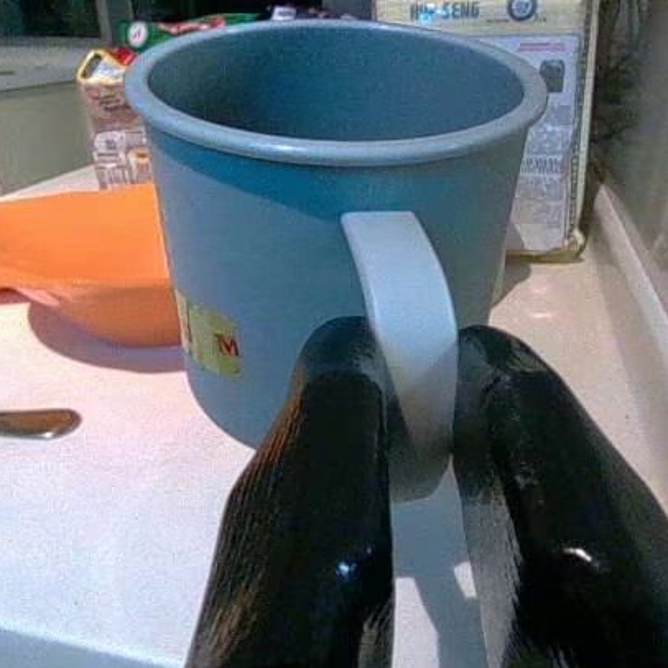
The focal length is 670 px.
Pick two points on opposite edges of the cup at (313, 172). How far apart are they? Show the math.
True span ≈ 10.8 cm
Edges: (242, 440), (354, 22)
Span in the image = √((354 - 242)² + (440 - 22)²) = 433 px
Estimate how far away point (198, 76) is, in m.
0.157
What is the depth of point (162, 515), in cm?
22.7
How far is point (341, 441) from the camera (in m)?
0.067
